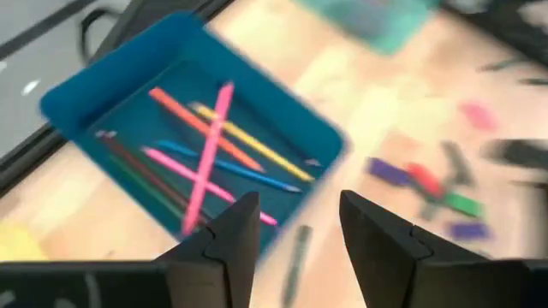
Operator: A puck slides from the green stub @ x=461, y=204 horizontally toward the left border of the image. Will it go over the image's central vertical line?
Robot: yes
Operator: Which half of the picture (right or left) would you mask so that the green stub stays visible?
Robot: left
